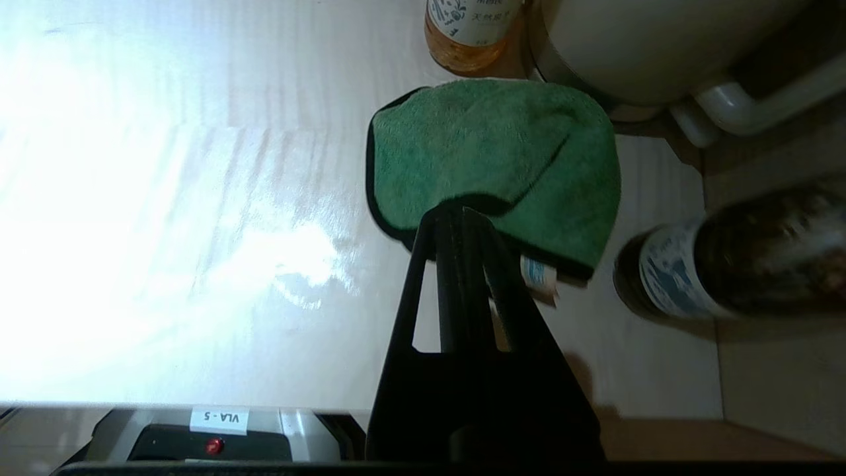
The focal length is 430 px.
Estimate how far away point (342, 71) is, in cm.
33.3
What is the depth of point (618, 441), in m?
0.30
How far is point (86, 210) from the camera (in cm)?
30.1
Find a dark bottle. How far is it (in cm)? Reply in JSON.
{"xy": [728, 264], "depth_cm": 20.5}
